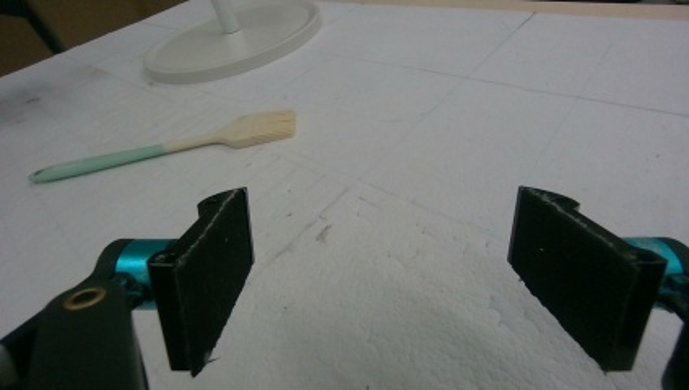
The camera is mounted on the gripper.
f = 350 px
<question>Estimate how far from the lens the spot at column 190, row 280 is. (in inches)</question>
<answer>2.7 in</answer>
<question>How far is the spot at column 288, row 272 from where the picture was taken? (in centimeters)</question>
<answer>15.8 cm</answer>
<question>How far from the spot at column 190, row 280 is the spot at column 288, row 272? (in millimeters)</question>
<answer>92 mm</answer>
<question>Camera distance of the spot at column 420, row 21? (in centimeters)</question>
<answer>34.8 cm</answer>
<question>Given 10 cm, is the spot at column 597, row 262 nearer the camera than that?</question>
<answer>yes</answer>
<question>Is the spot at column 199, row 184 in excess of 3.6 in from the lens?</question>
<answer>yes</answer>
